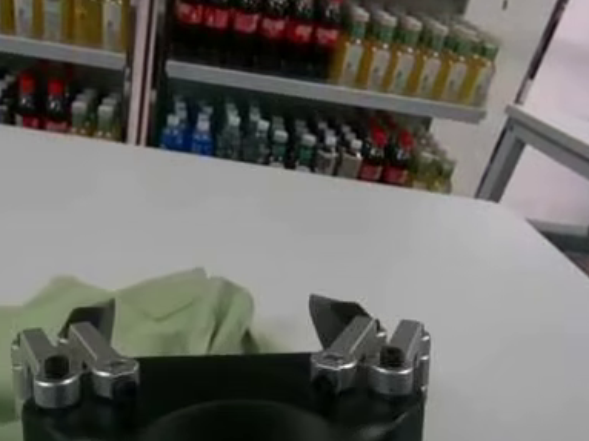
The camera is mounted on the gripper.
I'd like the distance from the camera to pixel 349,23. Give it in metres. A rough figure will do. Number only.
1.3

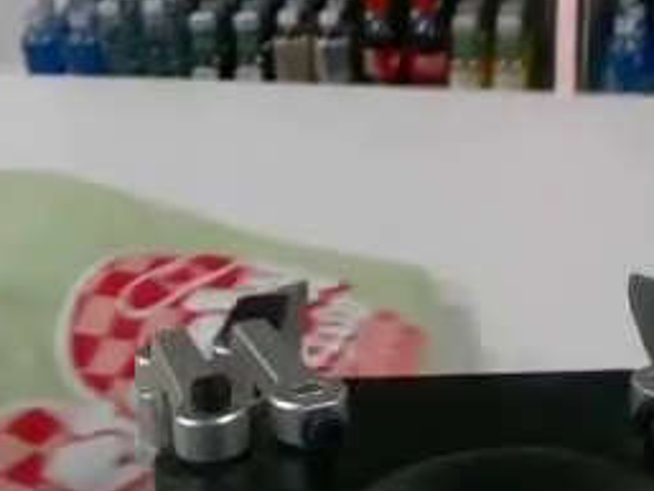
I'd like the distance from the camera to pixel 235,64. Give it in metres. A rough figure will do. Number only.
1.5

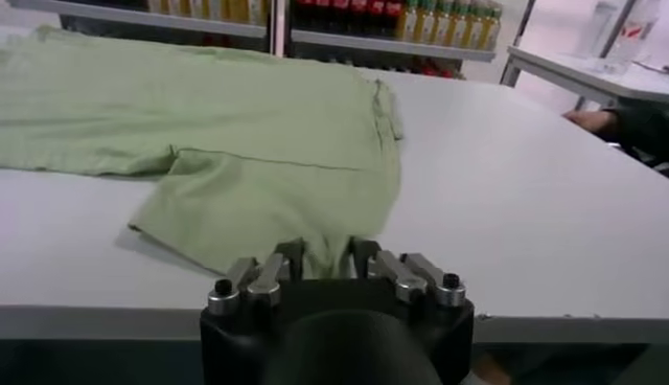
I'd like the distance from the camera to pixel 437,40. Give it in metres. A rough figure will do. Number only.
1.4

